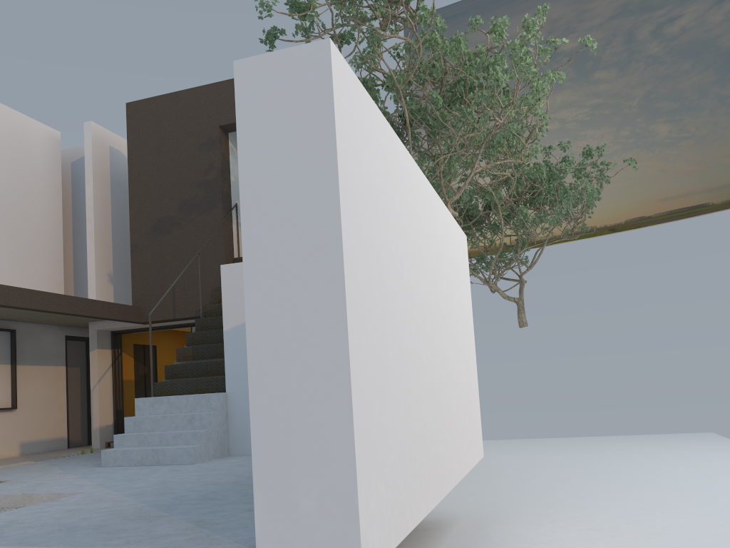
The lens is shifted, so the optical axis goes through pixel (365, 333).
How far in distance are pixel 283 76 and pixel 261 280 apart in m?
0.94

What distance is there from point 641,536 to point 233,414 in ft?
14.5

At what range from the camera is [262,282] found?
9.30 feet

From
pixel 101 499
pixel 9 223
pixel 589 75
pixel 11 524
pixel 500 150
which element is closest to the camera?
pixel 11 524

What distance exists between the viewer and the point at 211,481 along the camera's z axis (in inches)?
202

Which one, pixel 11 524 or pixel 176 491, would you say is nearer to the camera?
pixel 11 524

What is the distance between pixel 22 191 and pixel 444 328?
892 cm

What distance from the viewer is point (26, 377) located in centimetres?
1042

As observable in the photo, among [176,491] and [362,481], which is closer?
[362,481]

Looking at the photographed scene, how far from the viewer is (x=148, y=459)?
674 centimetres

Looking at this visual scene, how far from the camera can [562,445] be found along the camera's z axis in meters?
13.0

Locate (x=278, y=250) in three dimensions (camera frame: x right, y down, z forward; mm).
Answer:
(-388, -374, 2822)

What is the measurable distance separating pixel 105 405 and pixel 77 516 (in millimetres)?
7602

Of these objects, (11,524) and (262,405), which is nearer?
(262,405)

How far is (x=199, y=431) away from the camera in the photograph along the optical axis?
6.81 meters

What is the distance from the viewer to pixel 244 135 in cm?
291

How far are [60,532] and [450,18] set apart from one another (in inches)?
875

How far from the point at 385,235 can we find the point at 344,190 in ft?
2.19

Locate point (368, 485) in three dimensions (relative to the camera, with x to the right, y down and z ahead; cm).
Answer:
(1, 67, 278)

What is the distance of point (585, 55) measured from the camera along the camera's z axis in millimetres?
19190

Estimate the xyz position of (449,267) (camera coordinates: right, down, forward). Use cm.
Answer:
(74, -57, 550)

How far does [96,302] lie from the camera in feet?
30.7

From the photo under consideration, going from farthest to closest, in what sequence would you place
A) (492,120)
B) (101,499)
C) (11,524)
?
(492,120), (101,499), (11,524)
